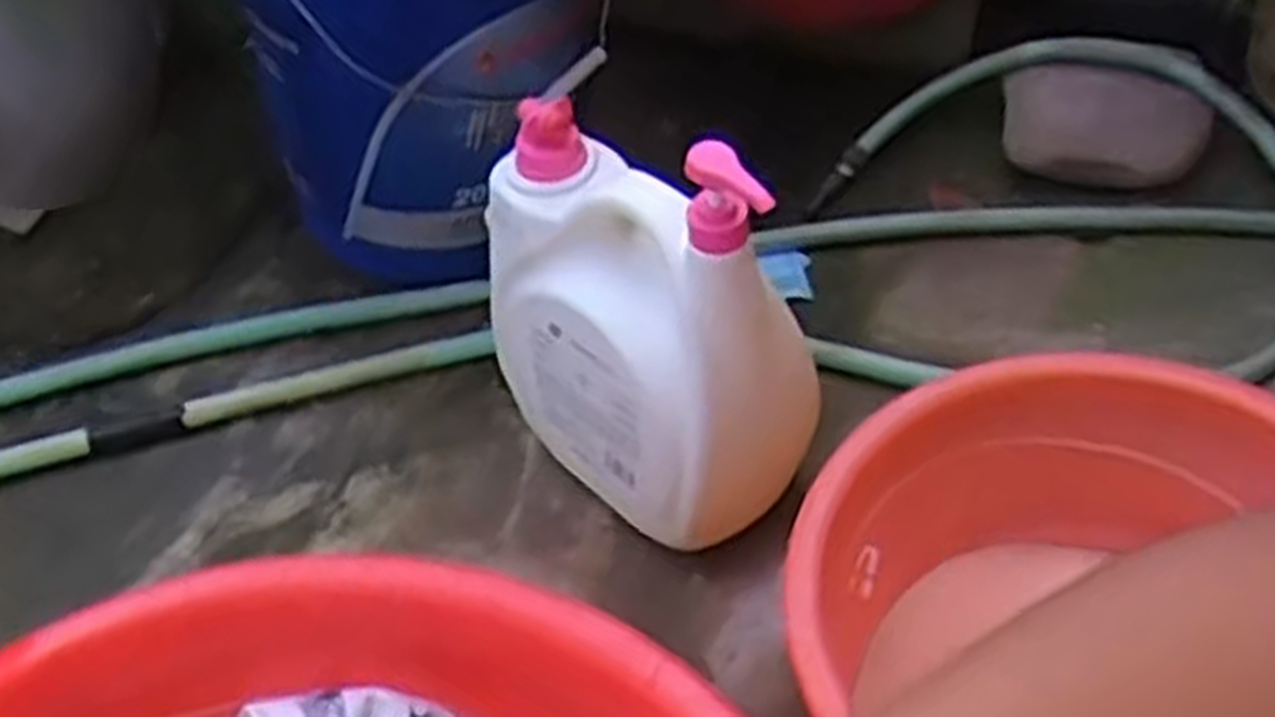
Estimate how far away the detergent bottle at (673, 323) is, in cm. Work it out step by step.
Opposite edges: (568, 97), (682, 549)
Real span ≈ 31.3 cm
Apparent span = √((682 − 568)² + (549 − 97)²) = 466 px
Focal length ≈ 1290 px
Distance from the camera = focal length × real span / apparent span = 1290 × 31.3 / 466 = 86.6 cm
